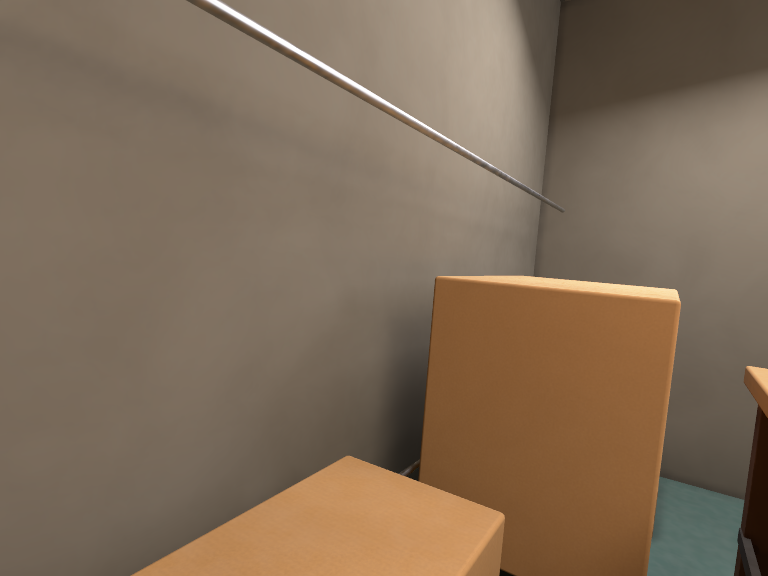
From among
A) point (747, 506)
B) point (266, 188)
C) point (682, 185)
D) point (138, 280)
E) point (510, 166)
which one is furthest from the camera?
point (682, 185)

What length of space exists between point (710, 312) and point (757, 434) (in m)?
0.98

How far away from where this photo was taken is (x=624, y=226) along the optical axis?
2254 mm

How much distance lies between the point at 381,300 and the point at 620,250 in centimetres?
160.4

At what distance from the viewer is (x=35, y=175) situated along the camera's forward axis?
0.54 meters

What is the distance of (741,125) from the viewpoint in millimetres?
2000

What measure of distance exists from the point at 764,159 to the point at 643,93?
0.59 metres

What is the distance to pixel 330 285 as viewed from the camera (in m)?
1.02

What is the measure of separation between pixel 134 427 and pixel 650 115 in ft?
8.08

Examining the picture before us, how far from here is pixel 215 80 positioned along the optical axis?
722 mm

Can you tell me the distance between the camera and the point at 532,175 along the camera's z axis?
2278 millimetres

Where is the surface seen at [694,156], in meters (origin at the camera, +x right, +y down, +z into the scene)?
(1.429, -0.605, 2.094)

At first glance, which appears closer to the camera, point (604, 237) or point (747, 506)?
point (747, 506)

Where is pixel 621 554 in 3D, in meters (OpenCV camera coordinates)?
(0.446, 0.500, 0.854)

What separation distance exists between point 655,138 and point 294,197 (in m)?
2.02

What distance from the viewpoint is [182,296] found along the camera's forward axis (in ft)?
2.34

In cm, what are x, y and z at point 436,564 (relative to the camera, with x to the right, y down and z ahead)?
(6.4, 33.8, 55.6)

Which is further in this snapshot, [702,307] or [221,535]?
[702,307]

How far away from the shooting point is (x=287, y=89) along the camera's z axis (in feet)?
2.79

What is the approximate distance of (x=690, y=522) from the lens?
1.81 m

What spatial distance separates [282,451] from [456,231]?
942mm

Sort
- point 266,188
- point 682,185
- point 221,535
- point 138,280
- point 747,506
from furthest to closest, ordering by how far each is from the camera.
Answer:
point 682,185, point 747,506, point 266,188, point 138,280, point 221,535

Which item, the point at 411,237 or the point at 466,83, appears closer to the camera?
the point at 411,237
